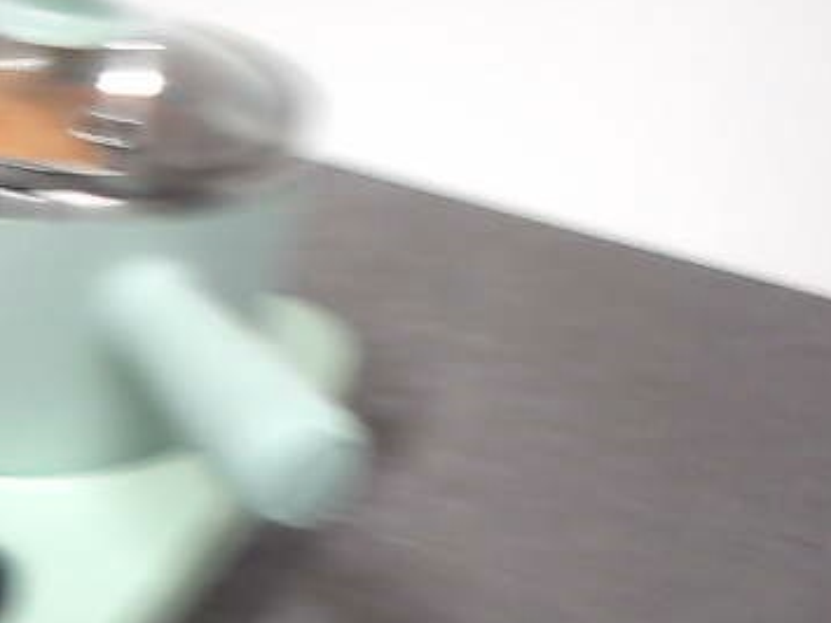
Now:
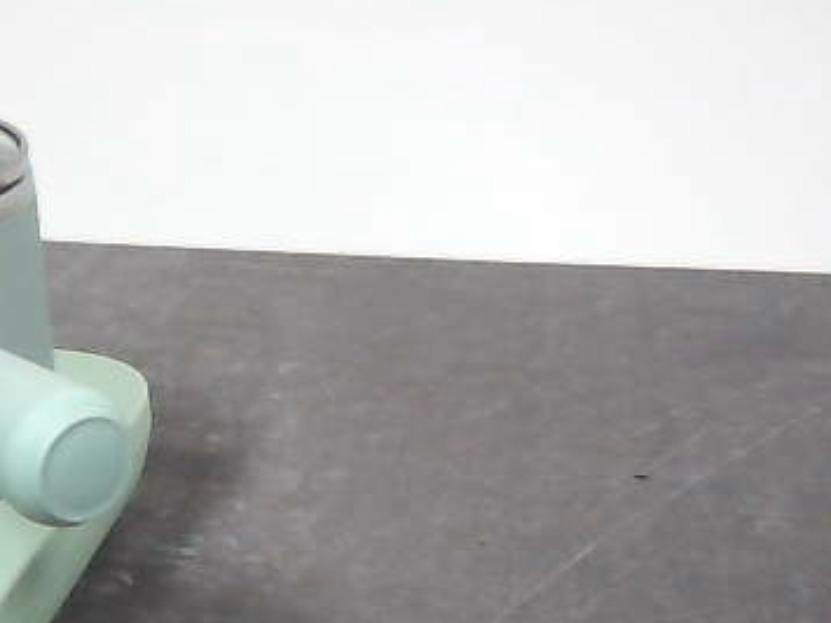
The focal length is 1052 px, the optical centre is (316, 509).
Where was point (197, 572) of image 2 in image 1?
[347, 544]
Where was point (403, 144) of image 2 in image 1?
[644, 118]
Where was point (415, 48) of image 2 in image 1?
[686, 22]
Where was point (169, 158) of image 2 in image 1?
[400, 77]
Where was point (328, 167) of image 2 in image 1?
[559, 124]
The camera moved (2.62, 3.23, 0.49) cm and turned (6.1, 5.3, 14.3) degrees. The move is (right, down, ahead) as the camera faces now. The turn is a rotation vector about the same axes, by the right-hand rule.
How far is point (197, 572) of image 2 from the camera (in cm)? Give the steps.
Match in image 1: (347, 544)
Lens distortion: small
With the camera's turn undone = (347, 544) rotated by (-6.1, -5.3, -14.3) degrees = (272, 659)
Parallax in y = 659 - 572 = 87 px
Pixels from centre = 659 - 509 = 150 px
Depth = (focal length × move down - pixels from centre × move ahead) / parallax = (1052 × 3.23 - 150 × 0.49) / 87 = (3397.96 - 73.5) / 87 = 3324.46 / 87 = 38.2 cm
